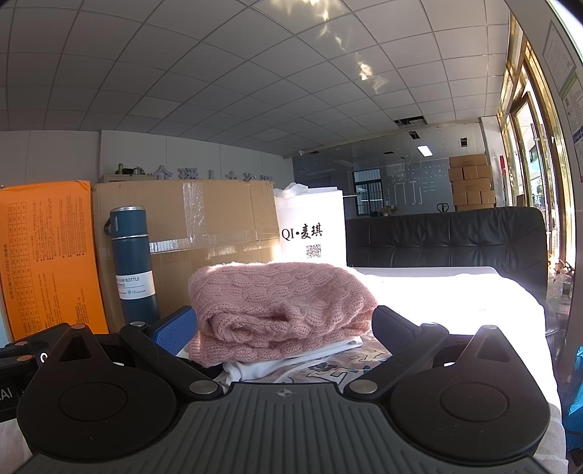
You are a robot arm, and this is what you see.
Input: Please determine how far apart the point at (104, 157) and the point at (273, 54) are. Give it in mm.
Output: 2808 millimetres.
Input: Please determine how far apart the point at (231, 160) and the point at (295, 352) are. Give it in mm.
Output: 5260 millimetres.
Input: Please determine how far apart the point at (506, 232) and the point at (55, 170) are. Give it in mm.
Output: 4800 millimetres.
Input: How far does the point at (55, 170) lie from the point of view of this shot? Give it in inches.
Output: 107.5 inches.
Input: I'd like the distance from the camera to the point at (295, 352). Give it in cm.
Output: 26.1 centimetres.
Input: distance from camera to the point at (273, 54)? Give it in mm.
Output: 2303 millimetres.
